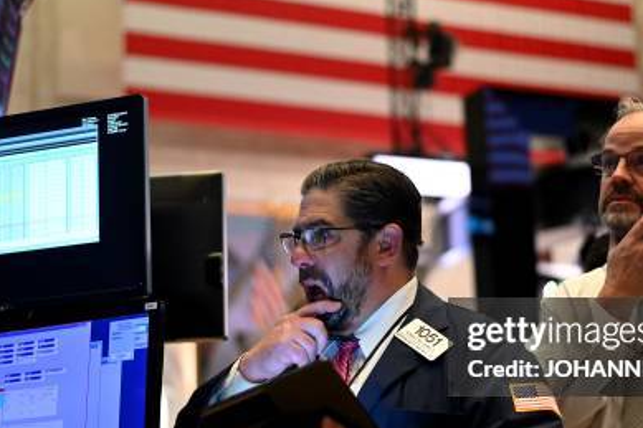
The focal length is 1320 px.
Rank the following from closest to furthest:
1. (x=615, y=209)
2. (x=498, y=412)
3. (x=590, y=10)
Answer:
1. (x=498, y=412)
2. (x=615, y=209)
3. (x=590, y=10)

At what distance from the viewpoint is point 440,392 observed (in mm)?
2315

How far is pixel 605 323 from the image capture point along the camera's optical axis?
9.01ft

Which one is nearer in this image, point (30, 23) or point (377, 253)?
point (377, 253)

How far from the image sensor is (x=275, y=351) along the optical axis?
7.57 feet

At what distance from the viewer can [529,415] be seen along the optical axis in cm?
225

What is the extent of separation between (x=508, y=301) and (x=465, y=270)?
8386mm

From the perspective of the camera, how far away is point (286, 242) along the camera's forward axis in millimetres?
2610

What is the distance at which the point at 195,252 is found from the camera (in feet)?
10.7

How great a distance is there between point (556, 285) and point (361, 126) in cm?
691

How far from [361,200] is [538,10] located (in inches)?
323

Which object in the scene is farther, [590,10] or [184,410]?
[590,10]

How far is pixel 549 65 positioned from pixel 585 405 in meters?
7.97

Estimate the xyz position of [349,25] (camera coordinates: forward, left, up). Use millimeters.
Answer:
(9929, -212, 1415)

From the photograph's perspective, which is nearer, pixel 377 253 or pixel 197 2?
pixel 377 253

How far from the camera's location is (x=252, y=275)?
35.4ft

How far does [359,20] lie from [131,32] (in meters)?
1.79

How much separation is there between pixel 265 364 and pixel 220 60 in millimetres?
7228

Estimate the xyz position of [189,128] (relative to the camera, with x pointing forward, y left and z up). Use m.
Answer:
(9.46, 0.94, 0.61)

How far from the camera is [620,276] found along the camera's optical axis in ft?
9.10

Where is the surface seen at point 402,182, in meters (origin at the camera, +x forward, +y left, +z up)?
(2.56, -0.16, 0.06)

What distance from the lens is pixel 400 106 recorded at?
32.6 feet

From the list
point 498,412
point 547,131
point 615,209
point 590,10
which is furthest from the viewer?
point 590,10
